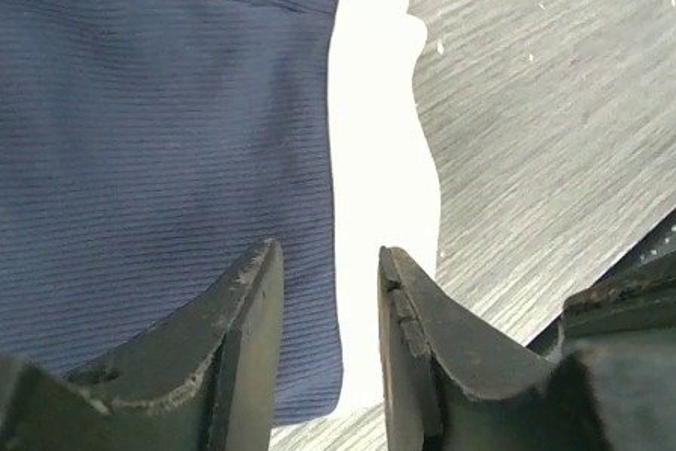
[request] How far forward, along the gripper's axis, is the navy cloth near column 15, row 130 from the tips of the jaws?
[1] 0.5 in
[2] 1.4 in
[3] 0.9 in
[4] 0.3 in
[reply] 2
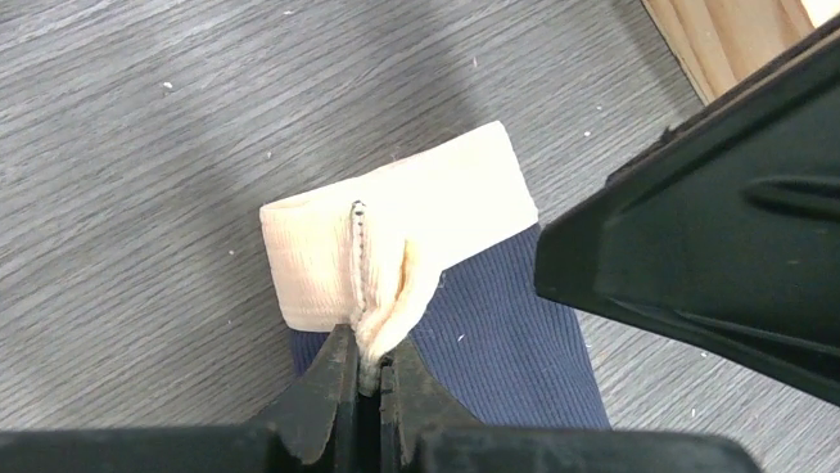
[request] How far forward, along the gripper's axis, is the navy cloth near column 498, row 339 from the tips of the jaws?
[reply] 0.8 in
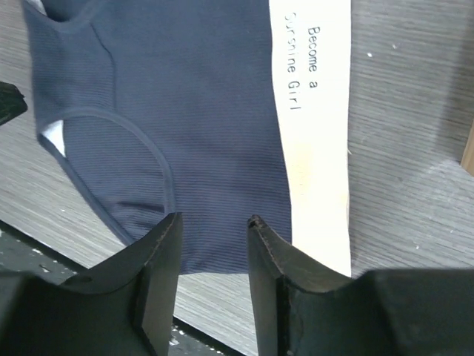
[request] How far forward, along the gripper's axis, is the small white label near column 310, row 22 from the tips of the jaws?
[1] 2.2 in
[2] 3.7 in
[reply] 2
